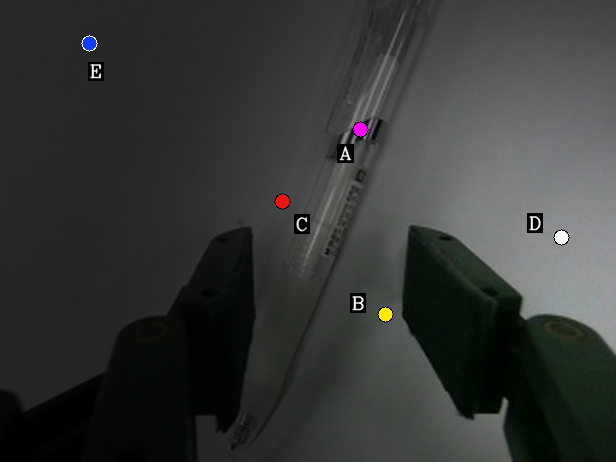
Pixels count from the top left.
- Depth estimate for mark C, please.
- Approx. 4.5 inches
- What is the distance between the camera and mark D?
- Approx. 4.4 inches
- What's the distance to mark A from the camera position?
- Approx. 4.4 inches
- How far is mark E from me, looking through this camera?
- Approx. 4.5 inches
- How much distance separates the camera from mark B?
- Approx. 4.5 inches
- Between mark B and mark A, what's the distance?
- Approx. 2.0 inches
